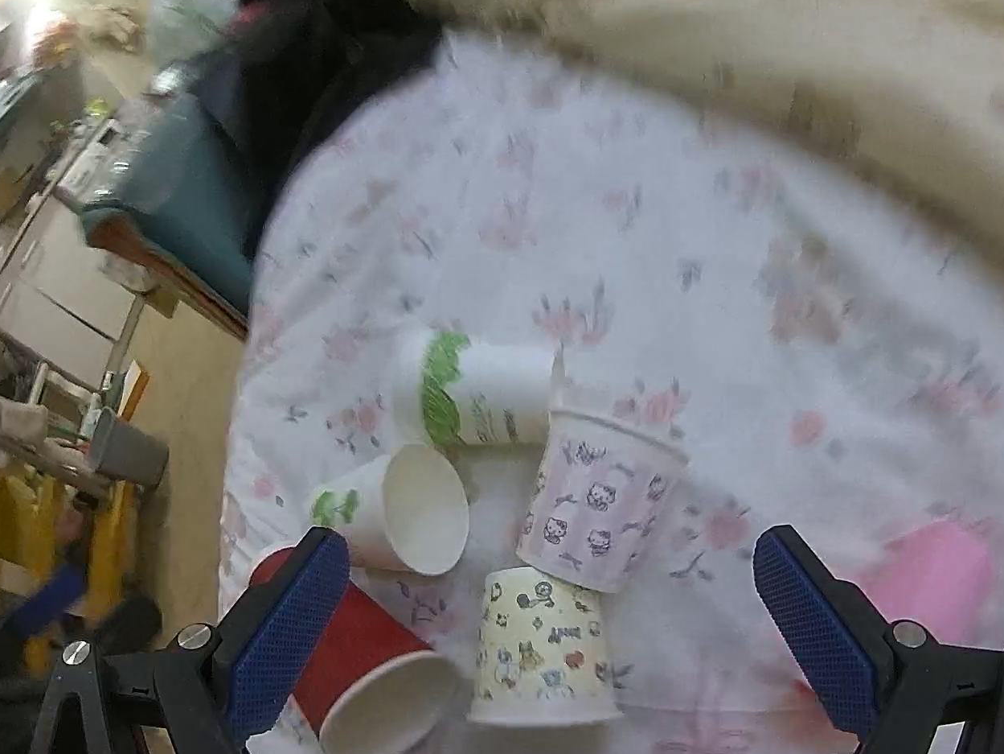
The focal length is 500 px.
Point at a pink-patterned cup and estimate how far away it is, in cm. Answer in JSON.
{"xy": [604, 481], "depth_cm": 20.4}
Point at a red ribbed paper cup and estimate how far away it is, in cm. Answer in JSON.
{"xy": [358, 718], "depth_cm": 20.1}
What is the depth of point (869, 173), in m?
0.271
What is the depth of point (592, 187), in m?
0.362
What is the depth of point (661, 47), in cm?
34.9
